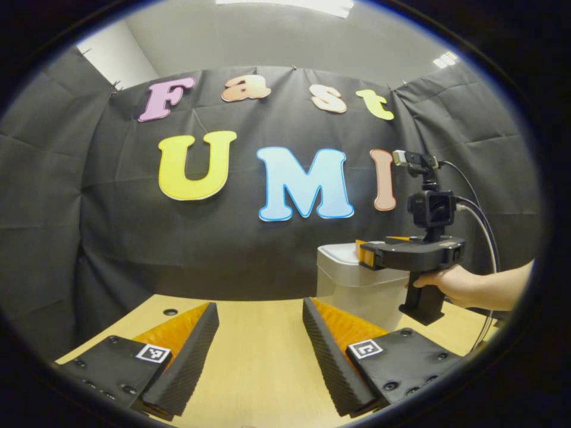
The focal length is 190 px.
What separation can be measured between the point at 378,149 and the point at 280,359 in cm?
114.6

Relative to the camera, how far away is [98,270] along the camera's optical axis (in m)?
0.580

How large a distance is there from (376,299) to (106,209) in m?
1.111

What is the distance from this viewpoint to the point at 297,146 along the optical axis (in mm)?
838

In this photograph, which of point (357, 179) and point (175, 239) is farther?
point (357, 179)

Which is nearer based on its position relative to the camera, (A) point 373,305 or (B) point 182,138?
(A) point 373,305

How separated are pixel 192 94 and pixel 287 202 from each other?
872mm

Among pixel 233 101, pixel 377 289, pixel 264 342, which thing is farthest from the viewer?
pixel 233 101

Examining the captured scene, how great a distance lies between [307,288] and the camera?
769 millimetres

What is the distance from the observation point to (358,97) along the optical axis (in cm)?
96.2

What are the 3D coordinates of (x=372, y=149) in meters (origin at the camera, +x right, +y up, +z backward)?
(0.494, 0.400, -0.923)

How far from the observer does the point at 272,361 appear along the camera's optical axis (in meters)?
0.343

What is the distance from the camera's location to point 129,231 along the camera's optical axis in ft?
2.100

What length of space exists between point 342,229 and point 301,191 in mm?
261

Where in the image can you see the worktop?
(257,368)

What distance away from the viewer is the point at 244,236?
28.89 inches

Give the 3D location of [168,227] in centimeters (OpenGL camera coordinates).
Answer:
(-48.1, -6.1, -67.9)

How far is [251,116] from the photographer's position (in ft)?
2.675
